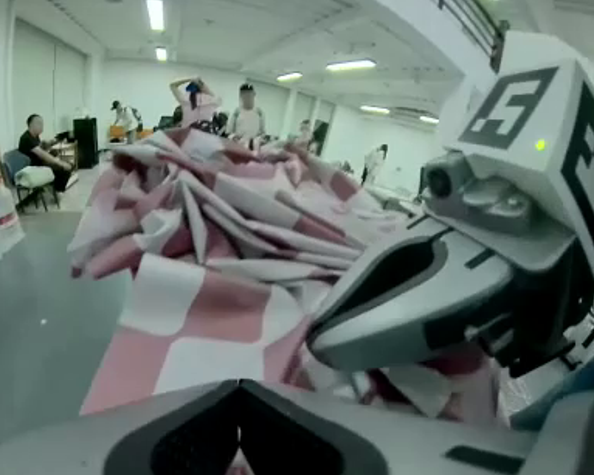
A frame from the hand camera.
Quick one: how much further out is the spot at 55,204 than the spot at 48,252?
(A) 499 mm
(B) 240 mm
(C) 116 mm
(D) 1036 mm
D
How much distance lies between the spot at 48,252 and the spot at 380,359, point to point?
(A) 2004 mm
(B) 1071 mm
A
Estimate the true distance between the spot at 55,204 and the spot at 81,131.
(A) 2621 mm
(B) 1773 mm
A
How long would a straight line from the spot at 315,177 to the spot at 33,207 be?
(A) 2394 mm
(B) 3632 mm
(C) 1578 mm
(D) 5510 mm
B
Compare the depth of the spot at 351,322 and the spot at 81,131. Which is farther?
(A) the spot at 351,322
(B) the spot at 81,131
B
